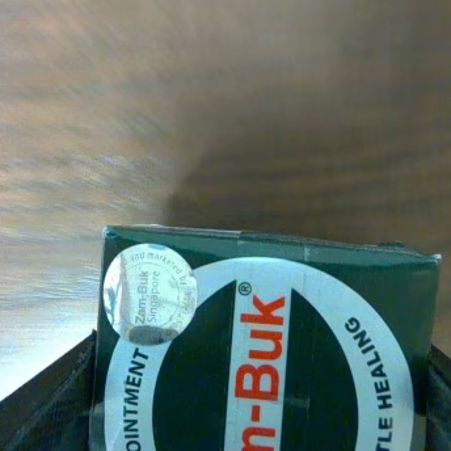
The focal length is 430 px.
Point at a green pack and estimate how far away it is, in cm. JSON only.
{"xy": [264, 328], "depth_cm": 7.5}
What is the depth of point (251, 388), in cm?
7.4
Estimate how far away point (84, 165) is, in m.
0.11
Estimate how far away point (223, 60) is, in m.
0.11
